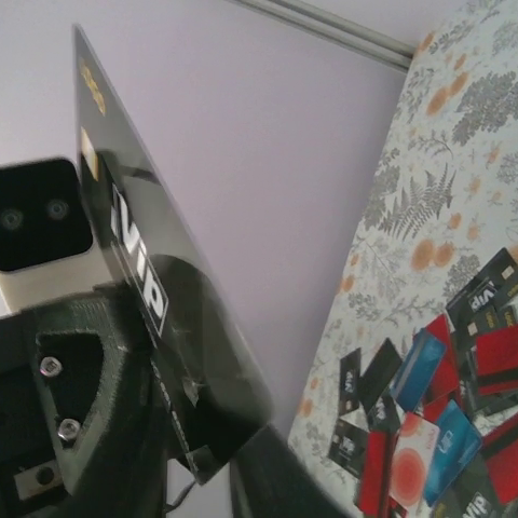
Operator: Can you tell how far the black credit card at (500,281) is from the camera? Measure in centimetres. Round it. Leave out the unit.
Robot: 42
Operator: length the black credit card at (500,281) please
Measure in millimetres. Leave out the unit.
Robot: 82
